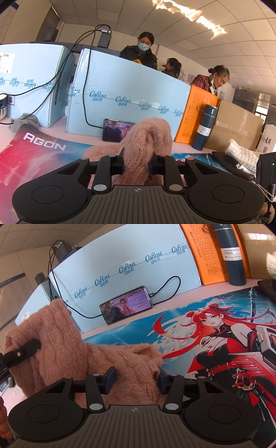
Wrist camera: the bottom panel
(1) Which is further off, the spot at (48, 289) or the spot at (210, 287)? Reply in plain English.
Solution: The more distant is the spot at (48, 289).
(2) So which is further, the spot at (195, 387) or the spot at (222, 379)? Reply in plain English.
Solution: The spot at (222, 379) sits farther back.
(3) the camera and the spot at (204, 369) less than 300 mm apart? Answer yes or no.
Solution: Yes
